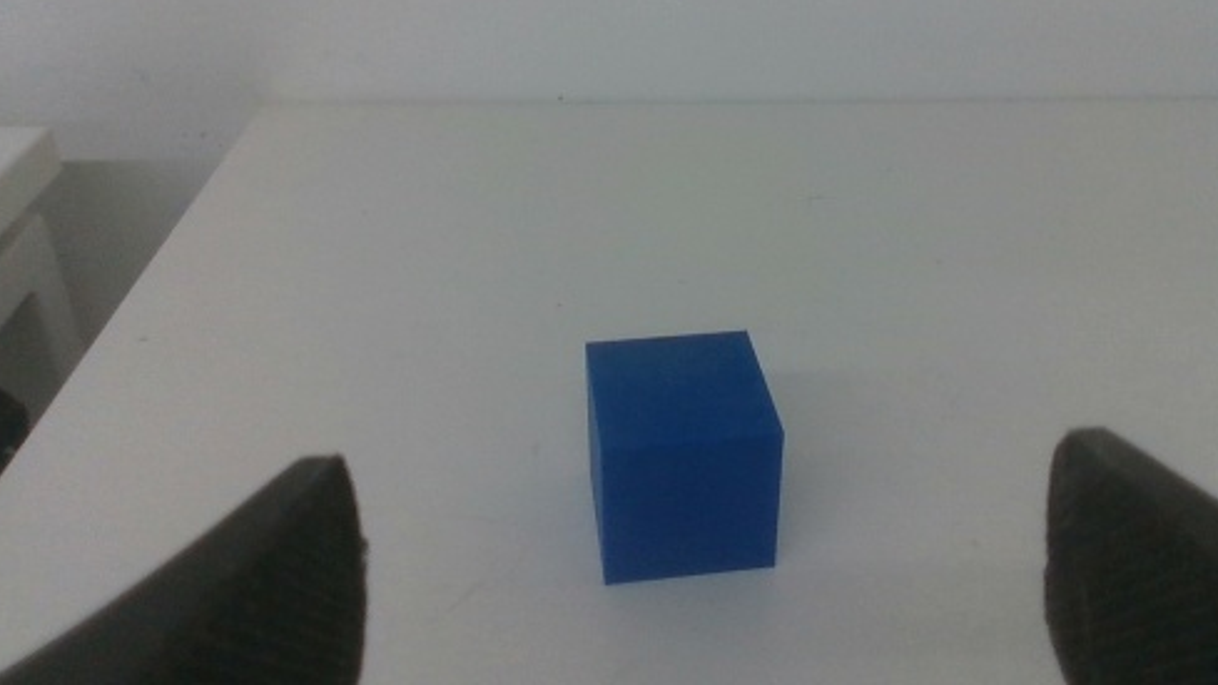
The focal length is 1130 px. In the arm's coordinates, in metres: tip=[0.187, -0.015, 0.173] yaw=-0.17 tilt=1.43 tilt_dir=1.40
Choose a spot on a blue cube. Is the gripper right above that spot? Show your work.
Blue cube: at (678, 454)
Spot straight below the gripper: below the image
Gap right in the image ≈ 0.000 m
Gap up in the image ≈ 0.150 m
Image right, in the arm's axes = (cos(yaw), sin(yaw)) = (cos(-0.17), sin(-0.17)) = (0.986, -0.169)
Image up, in the arm's axes = (-sin(yaw), cos(yaw)) = (0.169, 0.986)
Move = gap right × image right + gap up × image up = 0.000 × (0.986, -0.169) + 0.150 × (0.169, 0.986) = (0.025, 0.148) m
Goal = tip + move = (0.187, -0.015) + (0.025, 0.148) = (0.212, 0.133) m
Length of the move = √(0.025² + 0.148²) = 0.150 m
Lined up (within 0.02 m)? 0.150 ≥ 0.02, so no
